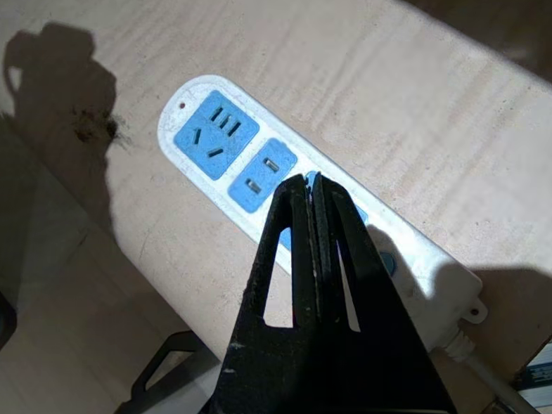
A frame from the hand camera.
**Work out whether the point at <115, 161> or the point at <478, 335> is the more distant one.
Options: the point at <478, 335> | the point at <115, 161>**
the point at <115, 161>

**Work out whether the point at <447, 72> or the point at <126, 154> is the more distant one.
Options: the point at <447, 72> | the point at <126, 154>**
the point at <126, 154>

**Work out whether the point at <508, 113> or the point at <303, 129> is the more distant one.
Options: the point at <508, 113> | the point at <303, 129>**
the point at <303, 129>

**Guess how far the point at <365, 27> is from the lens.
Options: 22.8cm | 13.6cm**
22.8cm

